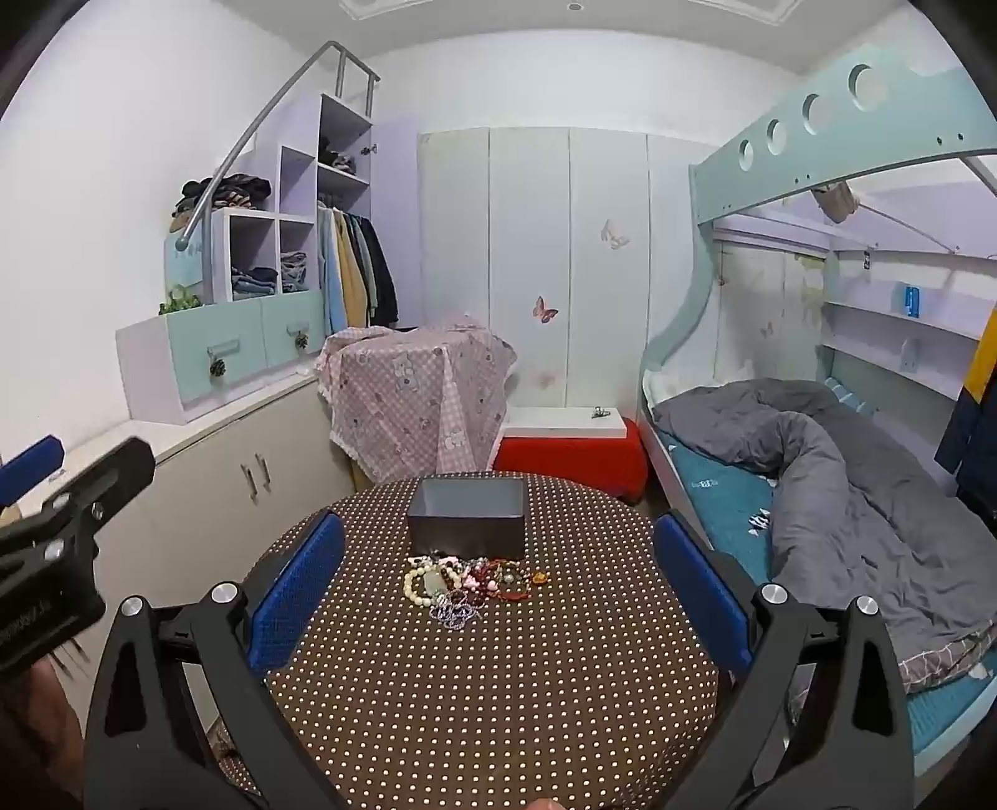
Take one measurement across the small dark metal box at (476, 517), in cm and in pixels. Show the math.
True span ~ 13.8 cm
Edge pixels: (407, 517), (524, 518)
Span in the image = sqrt((524 - 407)**2 + (518 - 517)**2) = 117 px
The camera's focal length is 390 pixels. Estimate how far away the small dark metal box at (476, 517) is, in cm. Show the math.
Depth = focal length * true span / span in the image = 390 * 13.8 / 117 = 46.0 cm
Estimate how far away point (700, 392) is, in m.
1.562
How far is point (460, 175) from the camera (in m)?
1.658
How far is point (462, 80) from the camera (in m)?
1.480
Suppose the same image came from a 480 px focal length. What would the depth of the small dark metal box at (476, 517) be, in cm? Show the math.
Depth = focal length * true span / span in the image = 480 * 13.8 / 117 = 56.6 cm
